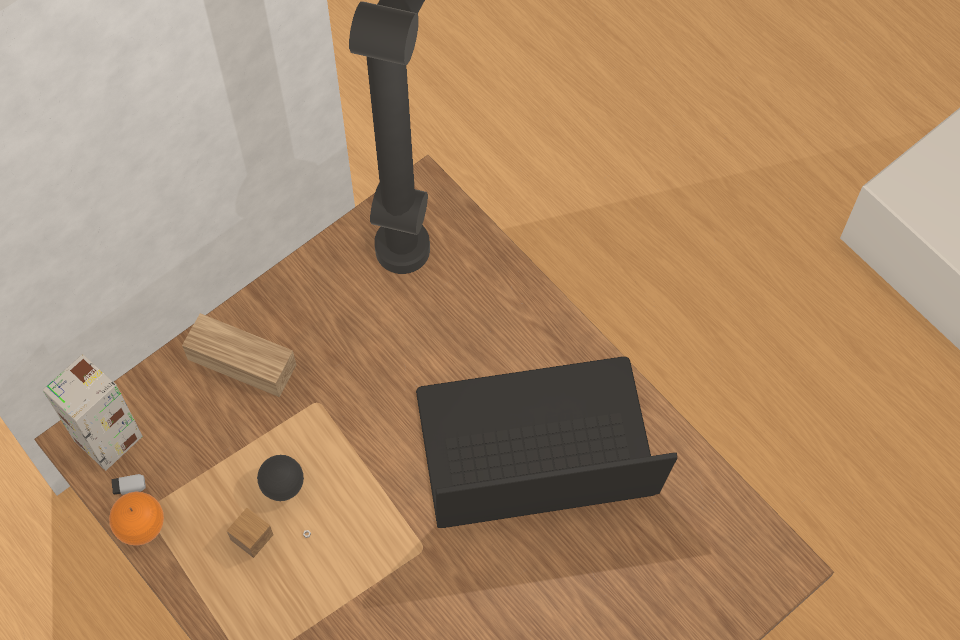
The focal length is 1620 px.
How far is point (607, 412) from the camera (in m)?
2.404
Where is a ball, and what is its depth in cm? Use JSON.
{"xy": [280, 477], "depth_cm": 230.2}
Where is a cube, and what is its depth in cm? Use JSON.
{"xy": [250, 532], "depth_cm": 228.9}
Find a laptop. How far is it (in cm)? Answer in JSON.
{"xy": [537, 440], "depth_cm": 238.3}
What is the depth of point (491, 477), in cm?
235.8
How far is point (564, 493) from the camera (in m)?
2.254
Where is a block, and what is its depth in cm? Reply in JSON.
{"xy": [239, 355], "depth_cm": 239.7}
